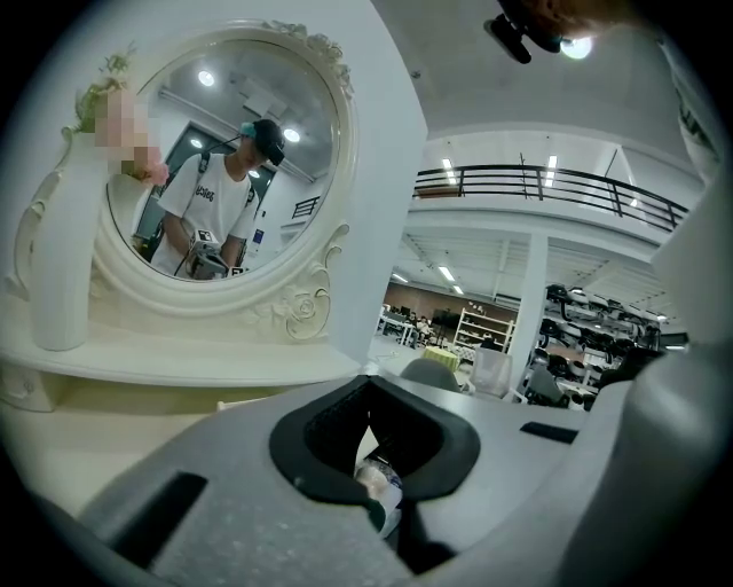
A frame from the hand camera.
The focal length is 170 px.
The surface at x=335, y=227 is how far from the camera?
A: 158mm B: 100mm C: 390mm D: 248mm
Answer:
C: 390mm
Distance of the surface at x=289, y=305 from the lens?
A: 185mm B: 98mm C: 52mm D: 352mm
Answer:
D: 352mm
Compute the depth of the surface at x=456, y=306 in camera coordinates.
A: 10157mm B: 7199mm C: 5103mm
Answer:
C: 5103mm
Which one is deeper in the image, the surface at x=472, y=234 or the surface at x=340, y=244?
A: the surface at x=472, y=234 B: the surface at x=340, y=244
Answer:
A: the surface at x=472, y=234
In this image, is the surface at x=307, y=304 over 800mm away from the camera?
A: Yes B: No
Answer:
B: No
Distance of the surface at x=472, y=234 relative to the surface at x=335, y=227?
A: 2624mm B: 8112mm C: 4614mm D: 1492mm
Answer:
A: 2624mm
